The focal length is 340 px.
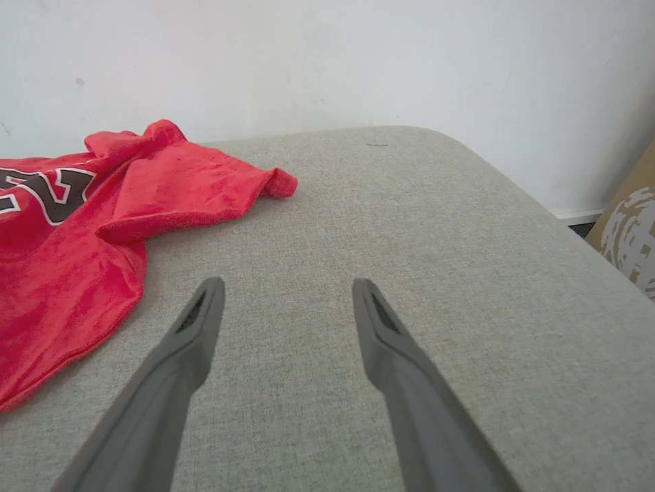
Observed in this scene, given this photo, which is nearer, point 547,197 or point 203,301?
point 203,301

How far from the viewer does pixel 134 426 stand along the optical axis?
5.8 centimetres

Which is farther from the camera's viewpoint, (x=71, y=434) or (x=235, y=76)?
(x=235, y=76)

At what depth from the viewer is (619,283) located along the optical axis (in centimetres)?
22.5

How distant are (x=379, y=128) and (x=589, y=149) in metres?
0.472

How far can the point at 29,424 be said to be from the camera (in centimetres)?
12.0

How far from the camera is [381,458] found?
12.8cm

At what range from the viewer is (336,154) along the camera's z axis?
0.329m

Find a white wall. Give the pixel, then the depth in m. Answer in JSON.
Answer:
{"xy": [264, 55], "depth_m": 0.426}

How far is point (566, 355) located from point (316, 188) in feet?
0.610

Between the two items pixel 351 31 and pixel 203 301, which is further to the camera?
pixel 351 31

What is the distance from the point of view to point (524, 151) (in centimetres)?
61.8

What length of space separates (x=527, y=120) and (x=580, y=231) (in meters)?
0.334

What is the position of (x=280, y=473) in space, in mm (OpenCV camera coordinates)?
(-17, 83, 121)

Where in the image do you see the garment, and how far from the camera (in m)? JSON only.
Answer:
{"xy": [12, 273], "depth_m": 0.160}

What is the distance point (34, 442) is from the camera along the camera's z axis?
0.381 ft

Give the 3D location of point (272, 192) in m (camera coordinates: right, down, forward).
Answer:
(-0.041, -0.040, 0.248)

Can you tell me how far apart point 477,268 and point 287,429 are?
147 millimetres

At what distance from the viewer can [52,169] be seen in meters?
0.213
